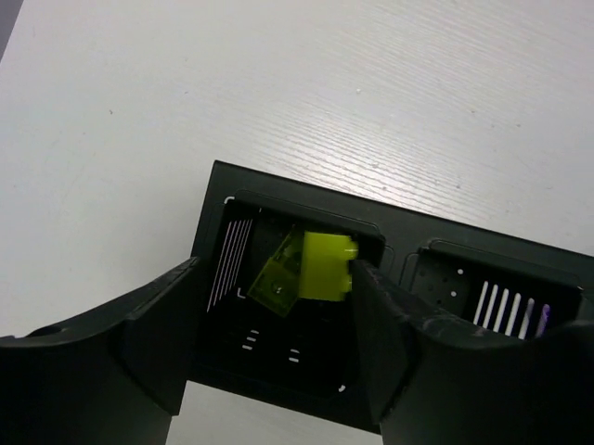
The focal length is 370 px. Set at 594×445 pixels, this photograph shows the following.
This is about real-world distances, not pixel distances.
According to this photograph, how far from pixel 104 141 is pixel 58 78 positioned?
0.069 metres

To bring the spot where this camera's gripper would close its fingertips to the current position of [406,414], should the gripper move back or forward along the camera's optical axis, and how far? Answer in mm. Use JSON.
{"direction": "back", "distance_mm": 72}

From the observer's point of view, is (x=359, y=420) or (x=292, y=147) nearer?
(x=359, y=420)

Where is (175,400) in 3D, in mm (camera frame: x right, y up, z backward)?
(-36, -55, -114)

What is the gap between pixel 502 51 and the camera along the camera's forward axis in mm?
287

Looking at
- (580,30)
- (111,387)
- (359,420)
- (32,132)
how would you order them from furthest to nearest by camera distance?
1. (32,132)
2. (580,30)
3. (359,420)
4. (111,387)

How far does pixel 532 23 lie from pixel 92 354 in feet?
1.198

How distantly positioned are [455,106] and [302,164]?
131mm

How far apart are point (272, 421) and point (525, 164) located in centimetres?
29.6

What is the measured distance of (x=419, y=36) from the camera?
0.954 feet

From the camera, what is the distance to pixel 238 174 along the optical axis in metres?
0.172

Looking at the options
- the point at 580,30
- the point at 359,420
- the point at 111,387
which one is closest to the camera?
the point at 111,387

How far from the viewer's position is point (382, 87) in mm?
294

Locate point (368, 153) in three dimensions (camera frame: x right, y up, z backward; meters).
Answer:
(0.063, 0.059, -0.296)

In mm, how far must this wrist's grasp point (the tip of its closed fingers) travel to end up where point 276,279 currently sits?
103

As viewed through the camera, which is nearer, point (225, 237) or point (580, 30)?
point (225, 237)

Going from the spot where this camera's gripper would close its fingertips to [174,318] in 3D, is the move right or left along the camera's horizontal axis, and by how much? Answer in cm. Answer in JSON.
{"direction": "left", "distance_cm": 3.0}

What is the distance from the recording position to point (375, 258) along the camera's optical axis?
0.173 m

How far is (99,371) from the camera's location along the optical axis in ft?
0.227

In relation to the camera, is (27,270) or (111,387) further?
(27,270)

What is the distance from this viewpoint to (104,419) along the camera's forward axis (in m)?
0.072

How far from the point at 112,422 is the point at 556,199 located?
33.3cm

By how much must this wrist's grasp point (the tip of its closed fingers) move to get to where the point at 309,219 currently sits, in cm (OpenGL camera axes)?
(1.4, 2.0, -2.1)

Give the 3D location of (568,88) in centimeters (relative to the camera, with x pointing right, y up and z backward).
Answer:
(22.0, 10.9, -28.4)

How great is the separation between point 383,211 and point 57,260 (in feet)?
0.951

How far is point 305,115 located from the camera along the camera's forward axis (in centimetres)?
29.8

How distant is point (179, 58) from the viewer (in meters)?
0.304
